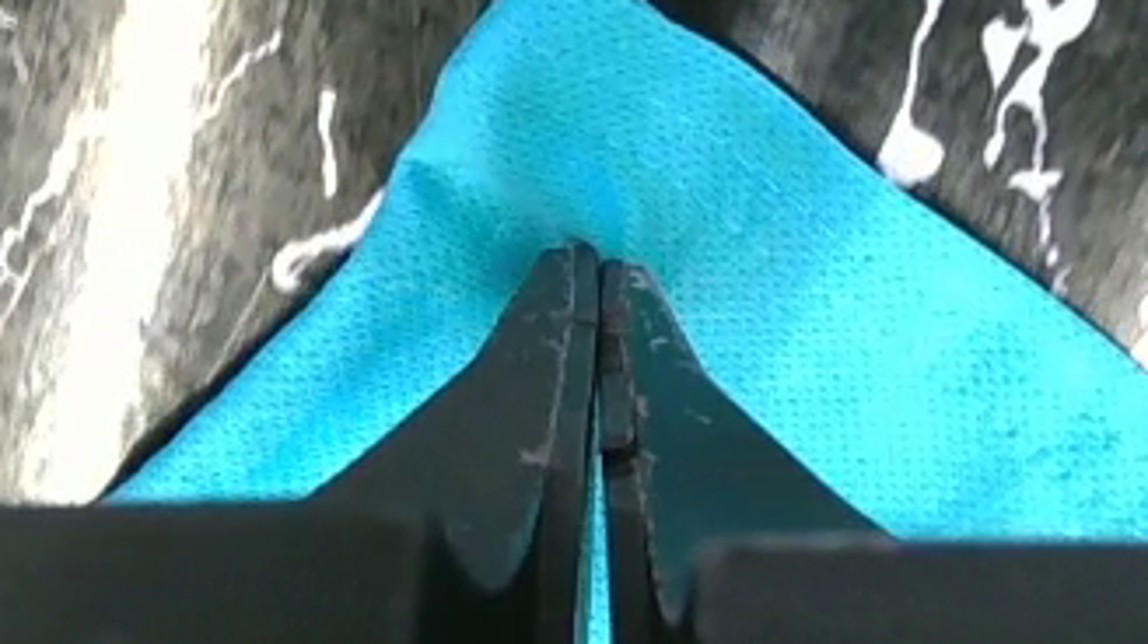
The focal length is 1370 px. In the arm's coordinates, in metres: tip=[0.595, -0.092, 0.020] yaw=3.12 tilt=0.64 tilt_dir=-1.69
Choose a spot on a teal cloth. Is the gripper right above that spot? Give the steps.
Teal cloth: pixel (939, 386)
Spot straight below the gripper: (601, 285)
Error right in the image ≈ 0.038 m
Error up in the image ≈ -0.011 m
Image right, in the arm's axes = (cos(yaw), sin(yaw)) = (cos(3.12), sin(3.12)) = (-1.000, 0.022)
Image up, in the arm's axes = (-sin(yaw), cos(yaw)) = (-0.022, -1.000)
Move = error right × image right + error up × image up = 0.038 × (-1.000, 0.022) + (-0.011) × (-0.022, -1.000) = (-0.038, 0.012) m
Goal = tip + move = (0.595, -0.092) + (-0.038, 0.012) = (0.557, -0.080) m
Length of the move = √((-0.038)² + 0.012²) = 0.040 m
Lined up (within 0.02 m)? 0.040 ≥ 0.02, so no
